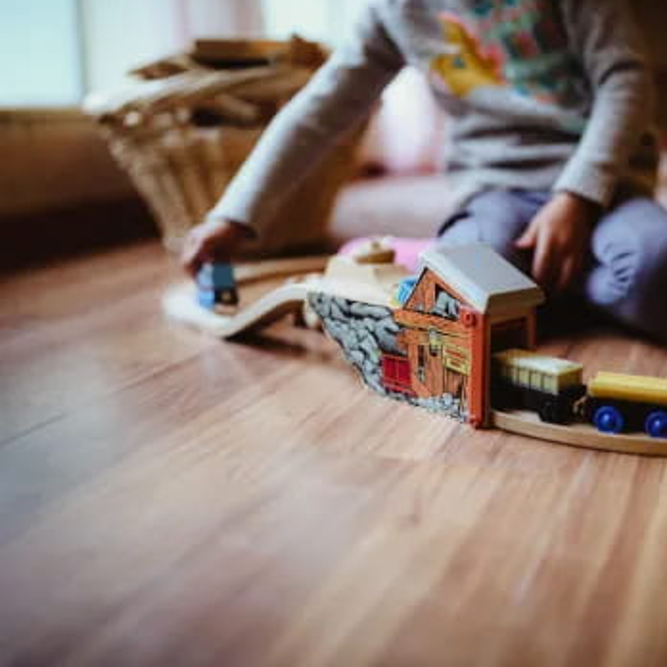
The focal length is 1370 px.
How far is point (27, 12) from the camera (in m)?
1.827
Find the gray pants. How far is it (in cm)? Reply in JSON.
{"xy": [616, 261], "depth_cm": 132.5}
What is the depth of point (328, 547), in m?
0.931
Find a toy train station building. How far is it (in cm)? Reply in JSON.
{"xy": [460, 326], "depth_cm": 107.4}
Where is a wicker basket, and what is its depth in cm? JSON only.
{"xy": [217, 138], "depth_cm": 169.8}
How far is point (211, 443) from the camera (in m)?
1.070
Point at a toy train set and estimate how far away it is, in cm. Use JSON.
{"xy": [658, 399], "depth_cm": 105.2}
